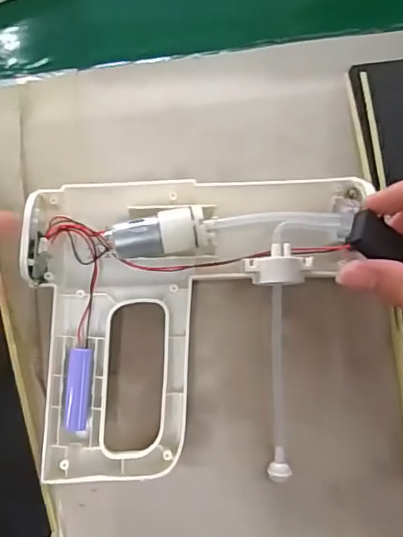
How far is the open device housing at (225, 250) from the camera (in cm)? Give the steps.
Endpoints: (19, 255), (348, 255)
Physical span ≈ 20.6 cm
Apparent span = 348 − 19 = 329 px
Focal length ≈ 540 px
Distance from the camera = focal length × physical span ÷ apparent span = 540 × 20.6 ÷ 329 = 33.8 cm
